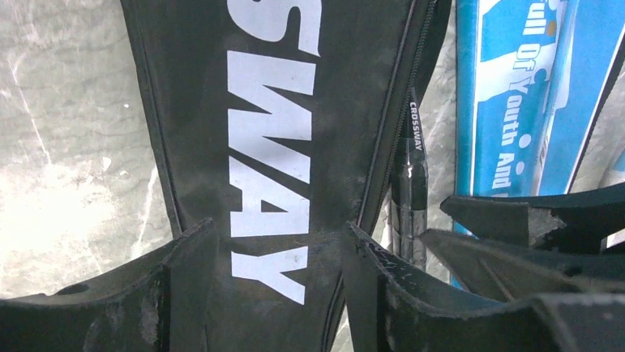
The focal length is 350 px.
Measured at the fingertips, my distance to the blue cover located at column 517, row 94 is 23.5cm.
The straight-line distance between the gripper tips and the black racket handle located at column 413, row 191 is 13.5cm.
